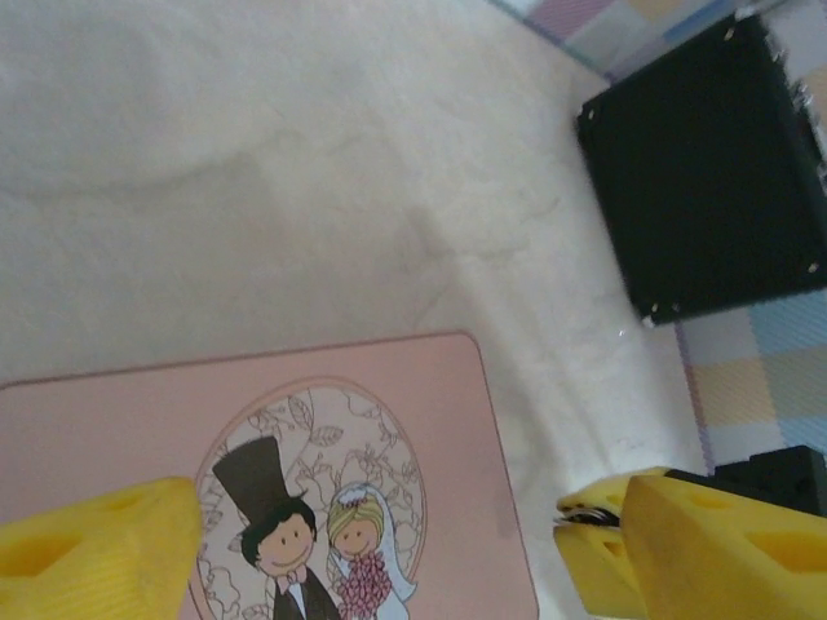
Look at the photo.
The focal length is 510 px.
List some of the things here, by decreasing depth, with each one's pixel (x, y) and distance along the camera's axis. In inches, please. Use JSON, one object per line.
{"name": "black box", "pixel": [707, 168], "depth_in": 21.6}
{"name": "pink placemat", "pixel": [393, 448], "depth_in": 9.9}

